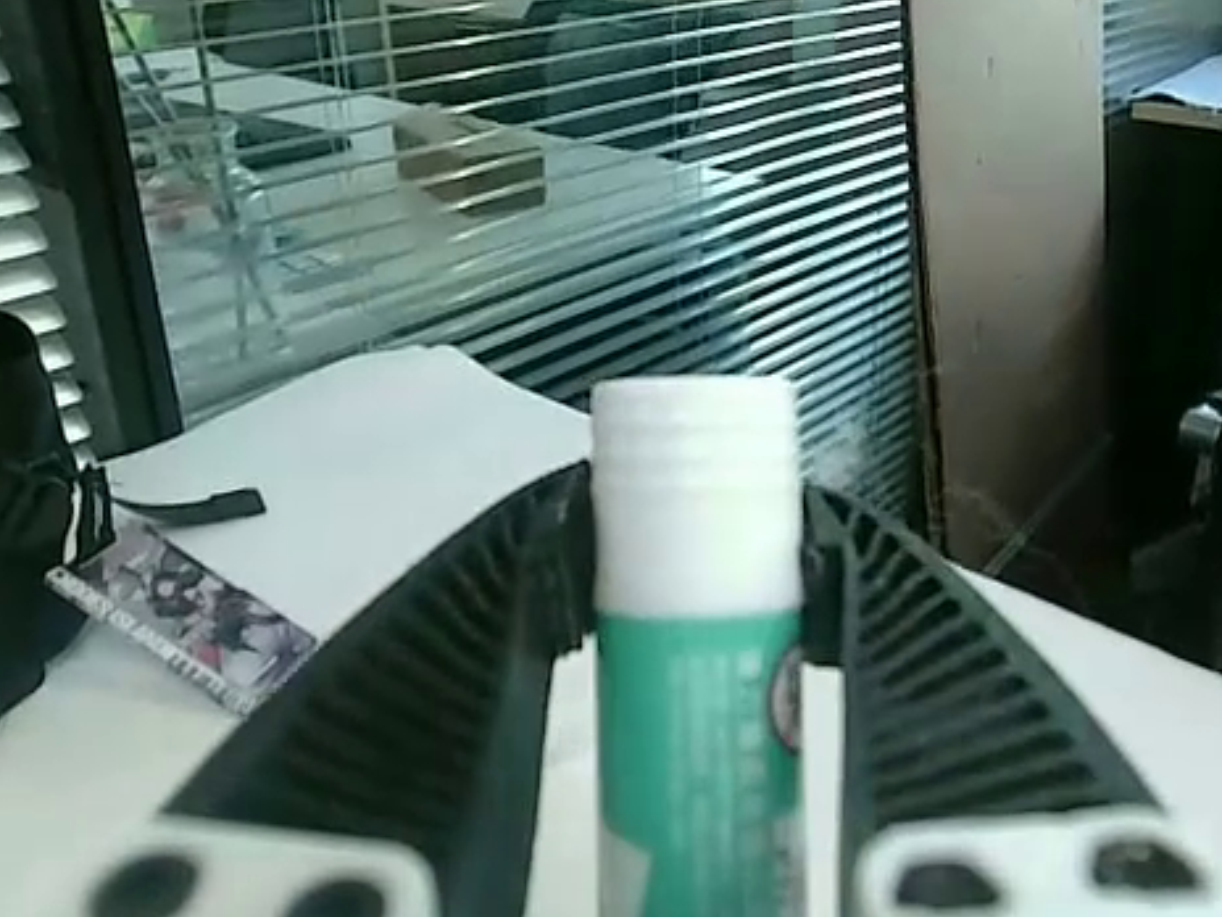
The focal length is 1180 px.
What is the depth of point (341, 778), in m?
0.083
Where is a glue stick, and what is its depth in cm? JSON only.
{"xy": [693, 457], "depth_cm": 11.7}
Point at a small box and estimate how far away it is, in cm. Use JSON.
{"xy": [478, 167], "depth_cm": 88.9}
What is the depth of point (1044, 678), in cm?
9.5
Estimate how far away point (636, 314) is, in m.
1.052
